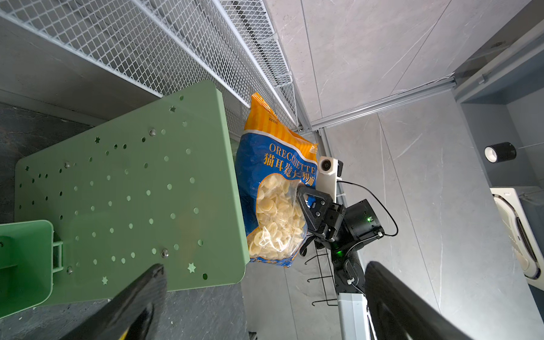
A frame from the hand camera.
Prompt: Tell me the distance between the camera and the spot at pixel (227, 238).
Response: around 19.9 centimeters

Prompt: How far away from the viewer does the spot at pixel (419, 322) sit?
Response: around 7.2 centimeters

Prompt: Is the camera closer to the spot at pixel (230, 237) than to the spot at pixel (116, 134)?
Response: yes

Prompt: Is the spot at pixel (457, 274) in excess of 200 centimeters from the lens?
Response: no

